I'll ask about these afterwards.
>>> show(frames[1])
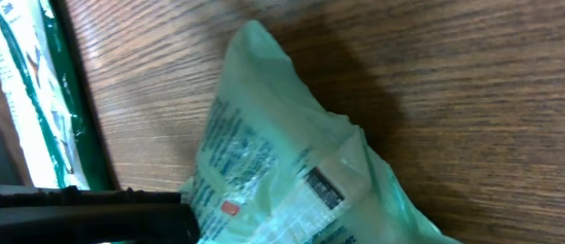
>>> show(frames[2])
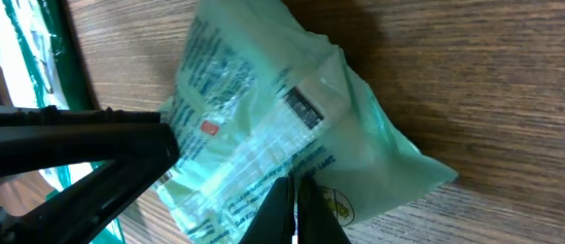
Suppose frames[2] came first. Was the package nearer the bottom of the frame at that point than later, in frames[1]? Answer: no
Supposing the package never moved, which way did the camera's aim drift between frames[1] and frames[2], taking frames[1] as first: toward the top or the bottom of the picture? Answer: the bottom
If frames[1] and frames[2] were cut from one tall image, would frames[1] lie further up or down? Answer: up
